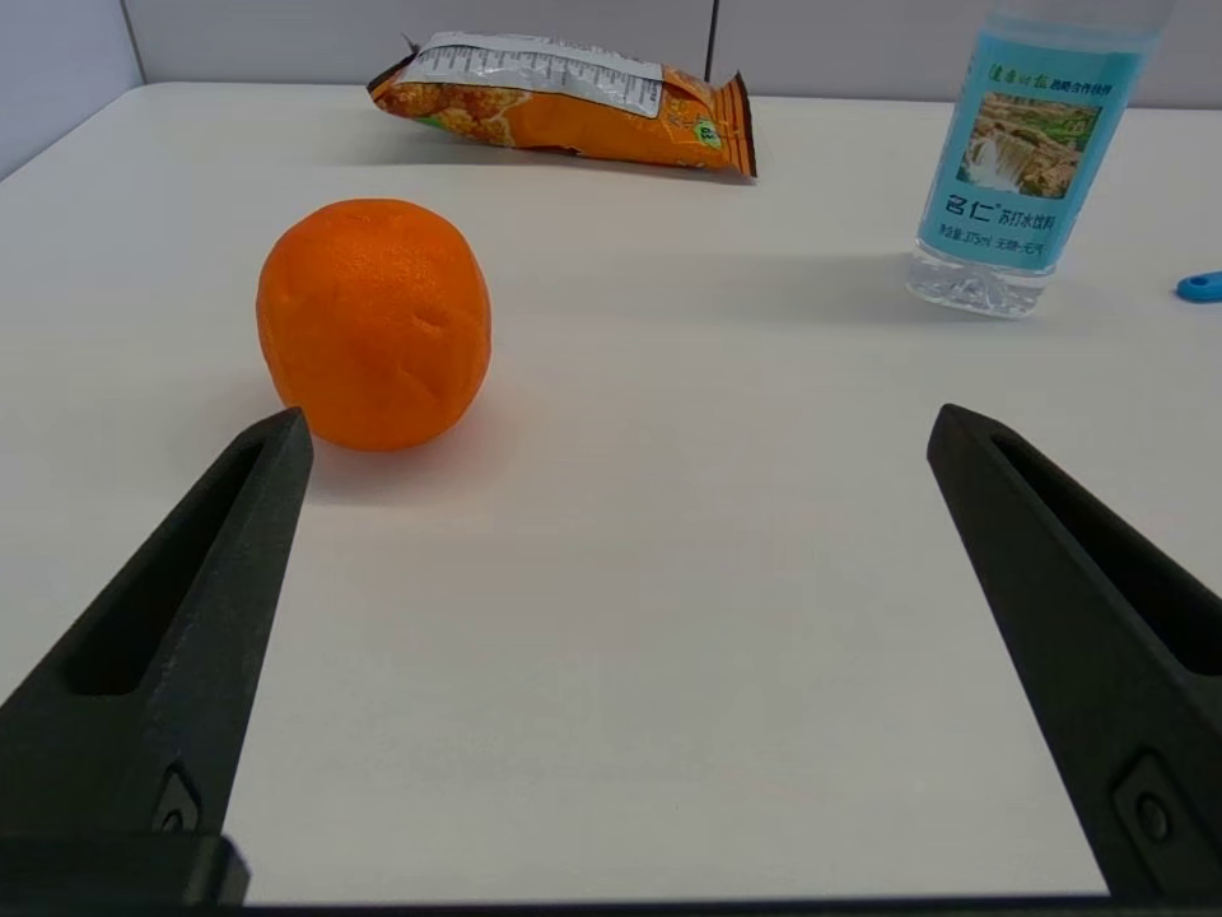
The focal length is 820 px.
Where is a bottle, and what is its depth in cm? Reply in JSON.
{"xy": [1063, 49], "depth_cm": 28.7}
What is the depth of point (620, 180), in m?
0.46
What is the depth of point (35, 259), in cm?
37.9
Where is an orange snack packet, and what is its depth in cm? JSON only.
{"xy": [514, 91], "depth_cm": 45.1}
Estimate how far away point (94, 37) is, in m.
0.53
